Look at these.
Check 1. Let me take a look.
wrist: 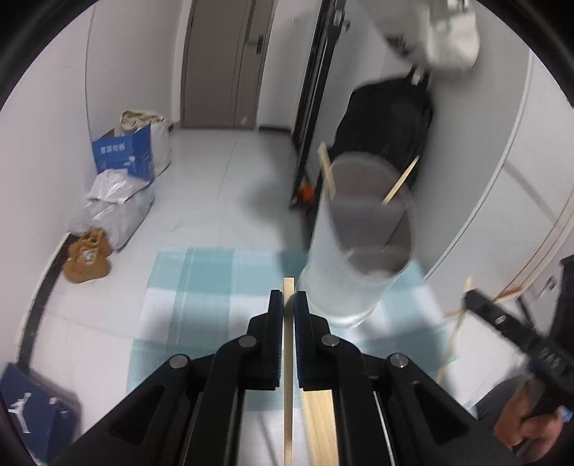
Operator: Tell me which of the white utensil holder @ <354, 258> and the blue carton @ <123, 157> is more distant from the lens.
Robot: blue carton
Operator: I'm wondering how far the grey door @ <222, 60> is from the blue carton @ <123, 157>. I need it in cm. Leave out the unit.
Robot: 157.3
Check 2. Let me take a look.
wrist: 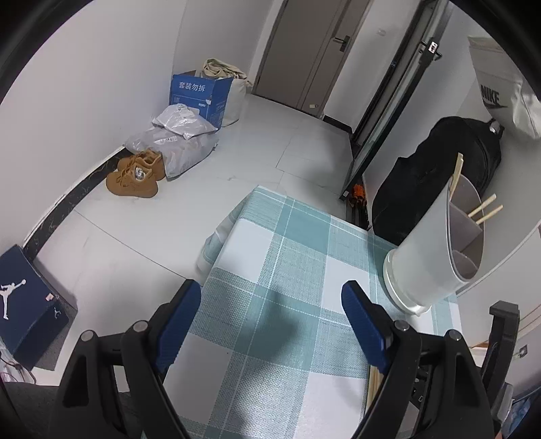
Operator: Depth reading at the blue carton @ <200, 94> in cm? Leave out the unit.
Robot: 89.9
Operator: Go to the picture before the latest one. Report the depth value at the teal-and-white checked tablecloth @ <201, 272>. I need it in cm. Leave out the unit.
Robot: 30.5
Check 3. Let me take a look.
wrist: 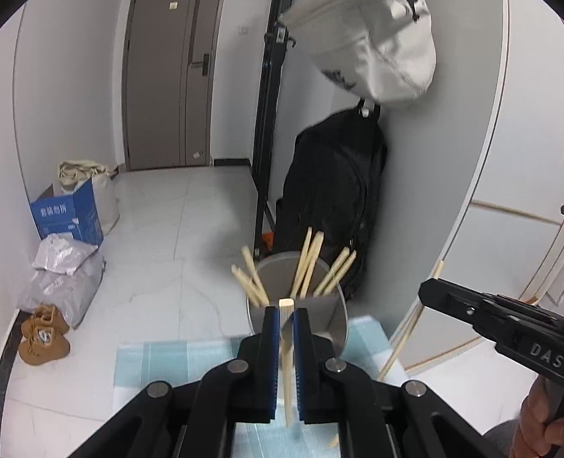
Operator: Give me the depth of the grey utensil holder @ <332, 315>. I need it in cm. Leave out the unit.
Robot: 29.8
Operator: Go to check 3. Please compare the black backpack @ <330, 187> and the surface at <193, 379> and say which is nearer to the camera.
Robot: surface at <193, 379>
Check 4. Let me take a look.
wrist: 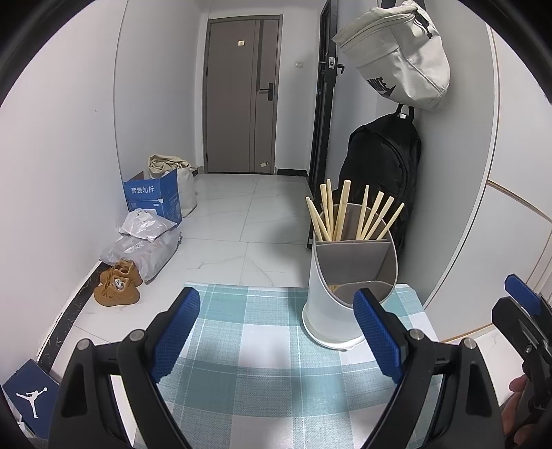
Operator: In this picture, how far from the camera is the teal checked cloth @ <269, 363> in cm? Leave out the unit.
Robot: 25.2
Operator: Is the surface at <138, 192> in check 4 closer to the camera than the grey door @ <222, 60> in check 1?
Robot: Yes.
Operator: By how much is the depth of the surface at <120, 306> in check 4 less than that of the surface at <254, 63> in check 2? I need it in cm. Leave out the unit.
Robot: 101.9
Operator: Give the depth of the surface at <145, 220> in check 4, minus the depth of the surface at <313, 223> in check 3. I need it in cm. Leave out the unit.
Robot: 54.8
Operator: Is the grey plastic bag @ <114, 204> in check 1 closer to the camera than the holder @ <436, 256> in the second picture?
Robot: No.
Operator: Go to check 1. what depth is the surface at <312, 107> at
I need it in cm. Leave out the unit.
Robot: 78.9
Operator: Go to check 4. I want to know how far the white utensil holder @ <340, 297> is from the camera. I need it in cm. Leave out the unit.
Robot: 22.4
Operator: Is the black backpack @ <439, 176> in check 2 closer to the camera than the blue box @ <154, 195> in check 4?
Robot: Yes.
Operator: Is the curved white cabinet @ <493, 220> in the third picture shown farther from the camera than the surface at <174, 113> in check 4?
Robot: No.
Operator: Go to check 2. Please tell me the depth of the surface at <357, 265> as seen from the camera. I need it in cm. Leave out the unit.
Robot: 26.6
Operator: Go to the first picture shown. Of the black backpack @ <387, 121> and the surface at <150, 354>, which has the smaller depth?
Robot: surface at <150, 354>
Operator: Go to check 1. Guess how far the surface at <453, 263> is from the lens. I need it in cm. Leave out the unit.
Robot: 36.4
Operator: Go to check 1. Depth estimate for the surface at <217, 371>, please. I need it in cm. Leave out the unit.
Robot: 6.5
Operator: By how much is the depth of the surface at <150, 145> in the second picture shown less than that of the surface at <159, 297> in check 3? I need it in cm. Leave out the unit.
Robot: 16.4
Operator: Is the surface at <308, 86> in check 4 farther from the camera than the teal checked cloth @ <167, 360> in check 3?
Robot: Yes.
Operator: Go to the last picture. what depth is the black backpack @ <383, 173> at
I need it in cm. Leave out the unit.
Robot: 38.5
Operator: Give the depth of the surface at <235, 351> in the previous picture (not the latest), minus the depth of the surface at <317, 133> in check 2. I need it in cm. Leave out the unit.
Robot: -139.1
